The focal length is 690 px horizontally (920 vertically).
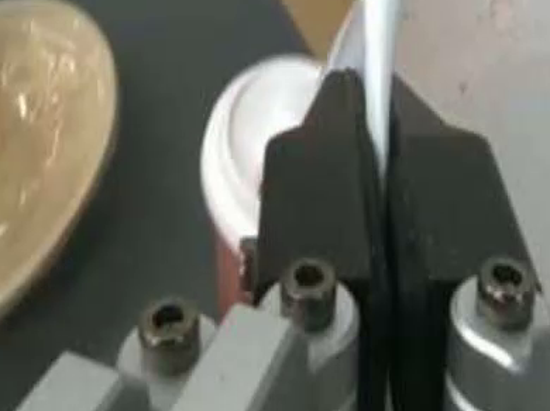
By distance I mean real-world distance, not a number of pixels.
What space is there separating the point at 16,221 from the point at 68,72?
0.09 metres

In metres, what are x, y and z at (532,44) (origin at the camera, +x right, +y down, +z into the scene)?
(0.073, -0.034, 0.187)

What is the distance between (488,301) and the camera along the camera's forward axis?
88 millimetres

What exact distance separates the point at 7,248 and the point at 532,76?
14.80 inches

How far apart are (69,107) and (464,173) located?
427 millimetres

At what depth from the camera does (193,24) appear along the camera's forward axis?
0.59 m

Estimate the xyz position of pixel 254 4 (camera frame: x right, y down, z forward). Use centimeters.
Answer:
(-1.8, -13.4, 60.1)

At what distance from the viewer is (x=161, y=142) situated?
54.3 centimetres

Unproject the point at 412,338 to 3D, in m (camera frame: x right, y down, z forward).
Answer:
(0.020, 0.014, 0.098)

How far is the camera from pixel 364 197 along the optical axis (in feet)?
0.35

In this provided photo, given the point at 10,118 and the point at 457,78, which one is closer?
the point at 457,78

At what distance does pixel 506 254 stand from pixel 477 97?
9.4cm

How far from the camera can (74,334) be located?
48.3cm

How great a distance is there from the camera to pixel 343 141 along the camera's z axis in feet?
0.38

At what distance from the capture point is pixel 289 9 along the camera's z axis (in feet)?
1.99

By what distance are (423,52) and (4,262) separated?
35.7 cm

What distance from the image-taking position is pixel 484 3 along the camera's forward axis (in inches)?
7.12

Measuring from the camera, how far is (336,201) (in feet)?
0.35

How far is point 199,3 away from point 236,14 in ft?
0.11
